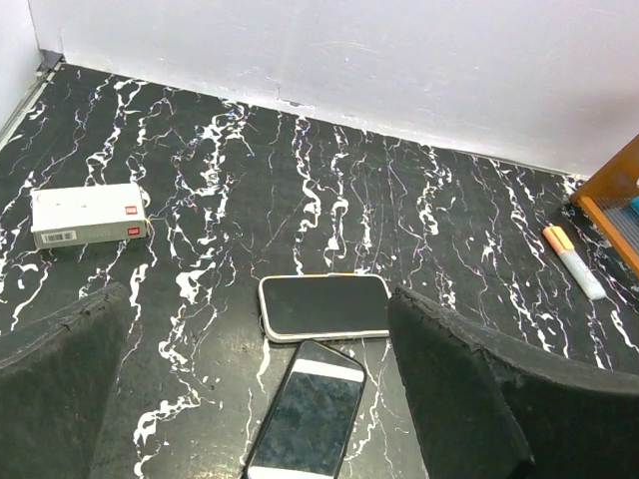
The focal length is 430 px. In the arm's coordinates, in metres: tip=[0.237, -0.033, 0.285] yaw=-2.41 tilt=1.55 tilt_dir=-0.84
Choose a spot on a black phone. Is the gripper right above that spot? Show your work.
Black phone: at (324, 306)
Spot straight below the gripper: (192, 465)
Gap right in the image ~ 0.125 m
Gap up in the image ~ 0.160 m
Image right, in the arm's axes = (cos(yaw), sin(yaw)) = (cos(-2.41), sin(-2.41)) = (-0.744, -0.668)
Image up, in the arm's axes = (-sin(yaw), cos(yaw)) = (0.668, -0.744)
Move = gap right * image right + gap up * image up = 0.125 * (-0.744, -0.668) + 0.160 * (0.668, -0.744) = (0.014, -0.203) m
New position = tip + move = (0.237, -0.033) + (0.014, -0.203) = (0.251, -0.236) m
Length of the move = sqrt(0.014**2 + (-0.203)**2) = 0.203 m
Lined up (within 0.02 m)? 0.203 >= 0.02, so no
